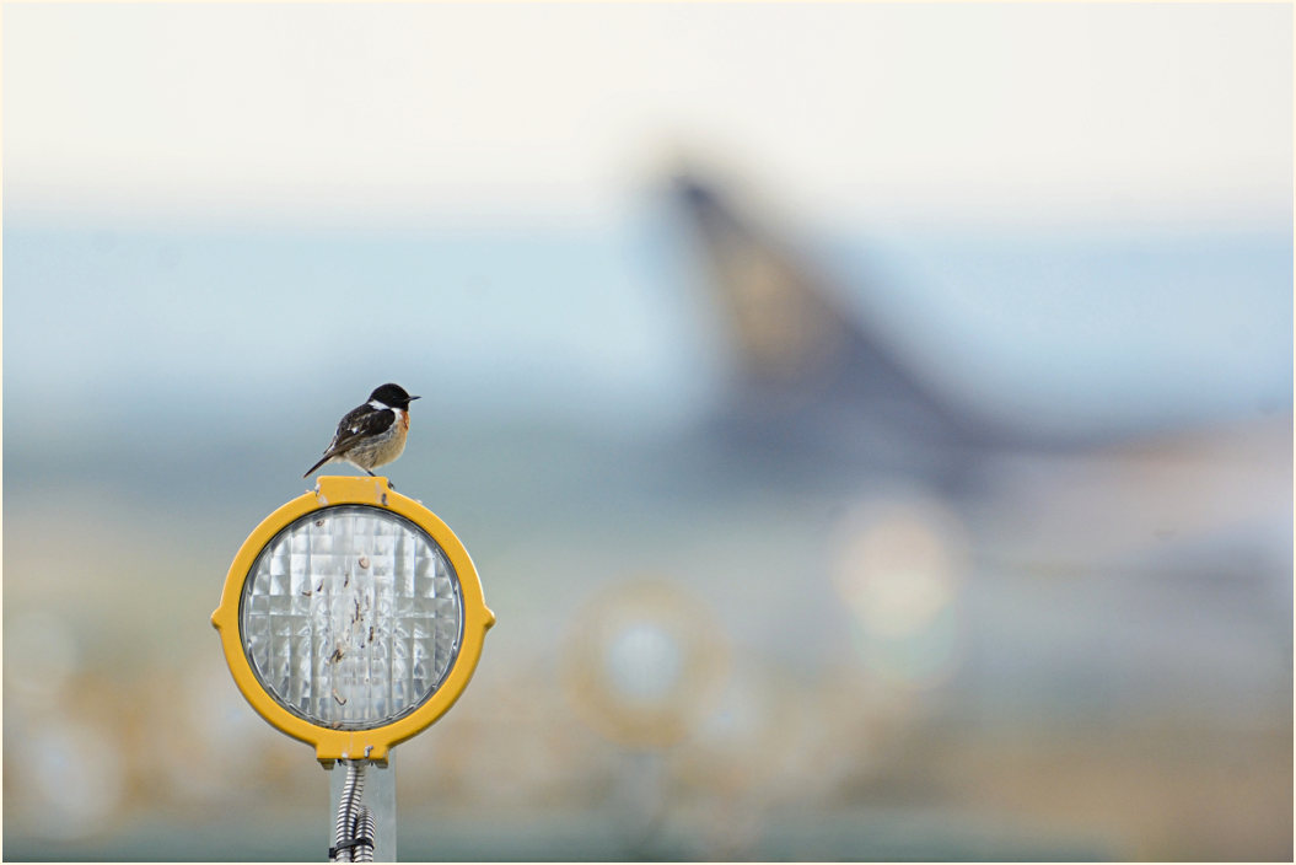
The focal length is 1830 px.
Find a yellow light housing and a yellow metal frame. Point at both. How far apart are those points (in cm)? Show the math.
Yellow light housing: at (351, 617), depth ≈ 161.6 cm
Yellow metal frame: at (434, 702), depth ≈ 156.1 cm
Gap in the image plane ≈ 10.4 cm
Depth gap = 161.6 - 156.1 = 5.5 cm
Distance = sqrt(gap in the image plane^2 + depth gap^2) = sqrt(10.4^2 + 5.5^2) = 11.8 cm
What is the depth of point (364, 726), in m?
1.555
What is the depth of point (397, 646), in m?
1.599
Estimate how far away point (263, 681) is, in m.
1.578
